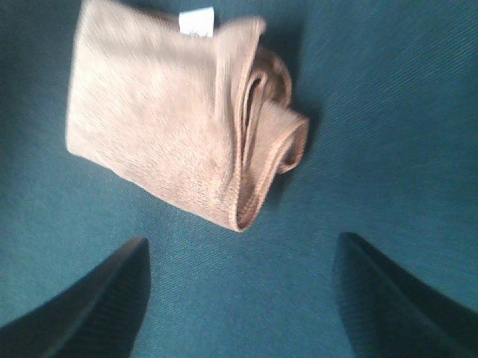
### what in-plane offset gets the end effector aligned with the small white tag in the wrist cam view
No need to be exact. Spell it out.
two centimetres to the left, then seven centimetres up

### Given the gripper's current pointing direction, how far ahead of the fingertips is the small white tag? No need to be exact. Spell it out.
eighteen centimetres

